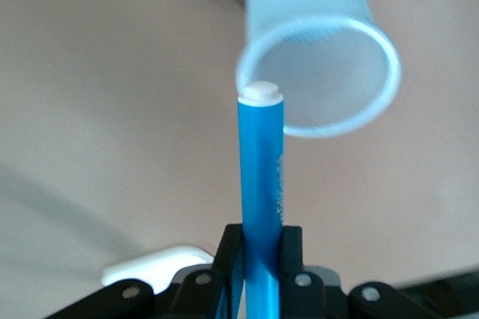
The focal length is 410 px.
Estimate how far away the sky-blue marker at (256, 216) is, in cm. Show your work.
True size ≈ 1.4 cm
Endpoints: (242, 216), (282, 216)
Size in the image = 282 - 242 = 40 px
Distance from the camera = focal length × true size / size in the image = 410 × 1.4 / 40 = 14.3 cm
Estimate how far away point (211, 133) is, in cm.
39.2
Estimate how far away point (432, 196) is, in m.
0.514
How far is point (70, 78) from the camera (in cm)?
32.9
